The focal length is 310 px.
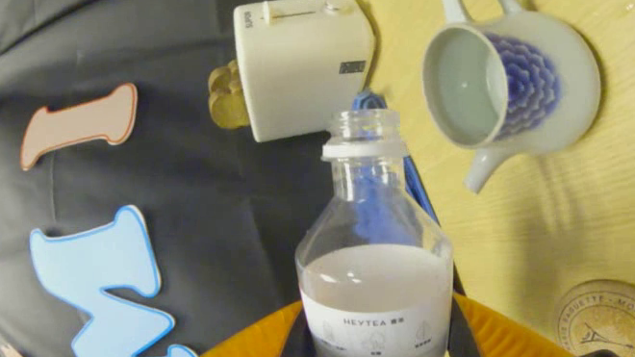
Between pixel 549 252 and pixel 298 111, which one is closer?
pixel 549 252

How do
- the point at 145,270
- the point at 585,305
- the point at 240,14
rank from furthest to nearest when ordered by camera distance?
the point at 145,270, the point at 240,14, the point at 585,305

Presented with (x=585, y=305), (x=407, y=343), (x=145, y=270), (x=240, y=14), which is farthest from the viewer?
(x=145, y=270)

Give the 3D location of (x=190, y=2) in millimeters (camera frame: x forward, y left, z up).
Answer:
(387, 218, 312)

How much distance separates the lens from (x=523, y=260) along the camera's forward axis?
187 mm

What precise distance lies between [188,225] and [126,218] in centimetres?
10.7

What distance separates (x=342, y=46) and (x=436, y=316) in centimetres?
29.5

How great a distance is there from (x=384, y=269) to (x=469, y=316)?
51mm

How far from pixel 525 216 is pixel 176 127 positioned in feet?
1.56

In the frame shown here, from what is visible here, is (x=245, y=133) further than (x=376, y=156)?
Yes

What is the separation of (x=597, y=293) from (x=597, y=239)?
0.135ft

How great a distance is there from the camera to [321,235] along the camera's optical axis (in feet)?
0.35

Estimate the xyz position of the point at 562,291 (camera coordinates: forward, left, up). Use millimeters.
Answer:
(147, -162, -91)

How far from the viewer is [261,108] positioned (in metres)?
0.34

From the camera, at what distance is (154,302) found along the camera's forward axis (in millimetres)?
373

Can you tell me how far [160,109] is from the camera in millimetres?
439

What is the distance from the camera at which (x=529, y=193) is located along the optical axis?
174mm

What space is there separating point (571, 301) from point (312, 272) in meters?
0.18

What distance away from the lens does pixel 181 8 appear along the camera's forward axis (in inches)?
15.27

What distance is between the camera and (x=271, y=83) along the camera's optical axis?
12.38 inches

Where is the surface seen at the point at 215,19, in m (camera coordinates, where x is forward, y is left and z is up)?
(0.407, 0.173, 0.278)

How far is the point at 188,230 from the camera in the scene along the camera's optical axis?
417mm
